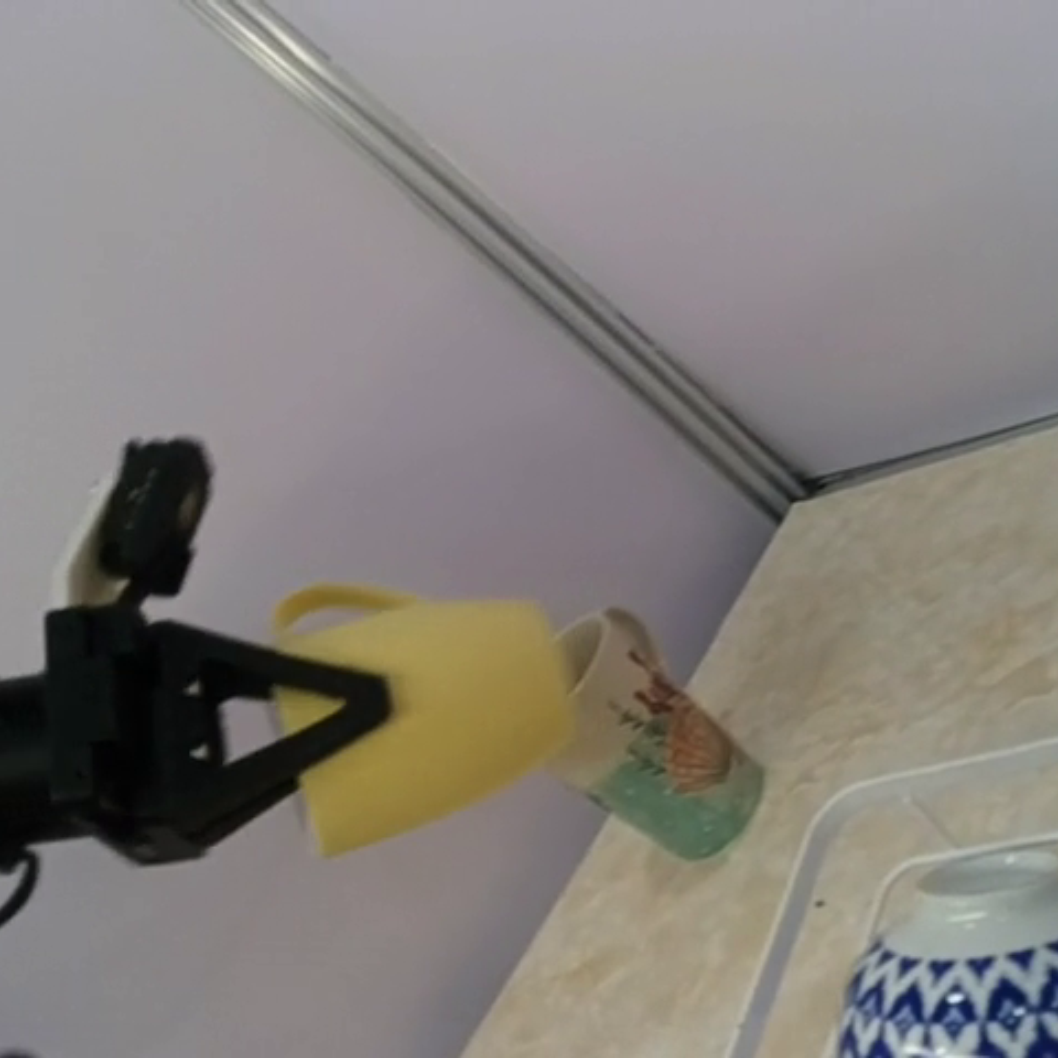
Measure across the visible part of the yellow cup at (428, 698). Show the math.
Real size ≈ 7.8 cm
Opposite edges: (411, 596), (448, 811)
Size in the image = √((448 − 411)² + (811 − 596)²) = 218 px
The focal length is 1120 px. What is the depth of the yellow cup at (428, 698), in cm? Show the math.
Depth = focal length × real size / size in the image = 1120 × 7.8 / 218 = 40.1 cm
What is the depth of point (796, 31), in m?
0.571
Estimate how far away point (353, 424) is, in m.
0.791
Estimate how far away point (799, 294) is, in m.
0.745
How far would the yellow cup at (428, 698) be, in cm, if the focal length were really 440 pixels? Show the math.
Depth = focal length × real size / size in the image = 440 × 7.8 / 218 = 15.7 cm
